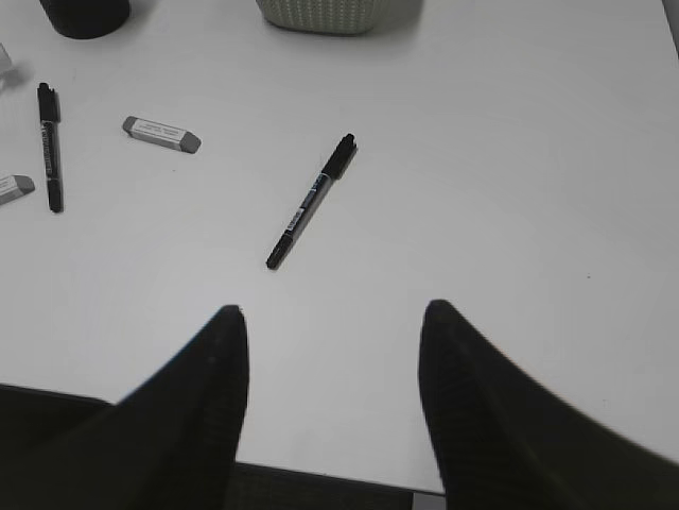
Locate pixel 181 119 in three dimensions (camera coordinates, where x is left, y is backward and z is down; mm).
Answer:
(141, -462, -102)

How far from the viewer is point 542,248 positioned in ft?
1.313

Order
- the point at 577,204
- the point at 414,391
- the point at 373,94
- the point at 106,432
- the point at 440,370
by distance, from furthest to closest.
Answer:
the point at 373,94, the point at 577,204, the point at 414,391, the point at 440,370, the point at 106,432

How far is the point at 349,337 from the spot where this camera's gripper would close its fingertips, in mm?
245

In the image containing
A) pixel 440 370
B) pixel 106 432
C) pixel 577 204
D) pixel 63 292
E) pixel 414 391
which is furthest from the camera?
pixel 577 204

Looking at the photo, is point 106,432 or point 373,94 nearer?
point 106,432

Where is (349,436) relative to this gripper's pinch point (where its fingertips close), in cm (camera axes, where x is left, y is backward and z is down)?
(-0.6, -20.9, 10.1)

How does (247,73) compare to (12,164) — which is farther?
(247,73)

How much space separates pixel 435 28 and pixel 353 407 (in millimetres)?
381

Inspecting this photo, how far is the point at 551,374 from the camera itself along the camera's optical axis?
0.351 metres

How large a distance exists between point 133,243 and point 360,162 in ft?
0.630

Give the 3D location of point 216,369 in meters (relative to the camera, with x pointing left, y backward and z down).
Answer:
(0.022, -0.092, 0.024)

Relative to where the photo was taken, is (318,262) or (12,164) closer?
(318,262)

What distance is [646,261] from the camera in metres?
0.396

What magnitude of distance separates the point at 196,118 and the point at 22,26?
0.720ft

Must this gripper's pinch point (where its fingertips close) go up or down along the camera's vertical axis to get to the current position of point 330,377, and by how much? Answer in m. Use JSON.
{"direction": "down", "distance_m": 0.070}

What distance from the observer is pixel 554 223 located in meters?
0.412

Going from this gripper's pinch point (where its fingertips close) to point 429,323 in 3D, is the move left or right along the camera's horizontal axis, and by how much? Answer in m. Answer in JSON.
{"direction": "right", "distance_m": 0.020}

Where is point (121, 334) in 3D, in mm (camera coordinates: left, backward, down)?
(152, -362, 68)

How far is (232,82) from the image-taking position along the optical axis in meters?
0.486

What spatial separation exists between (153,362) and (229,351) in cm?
28.1

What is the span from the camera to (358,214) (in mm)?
414

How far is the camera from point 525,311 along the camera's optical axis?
37.4cm

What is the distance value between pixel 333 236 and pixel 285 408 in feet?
0.434

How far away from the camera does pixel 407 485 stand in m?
0.317

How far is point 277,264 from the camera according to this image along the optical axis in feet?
1.266

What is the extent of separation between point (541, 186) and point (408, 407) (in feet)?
0.702
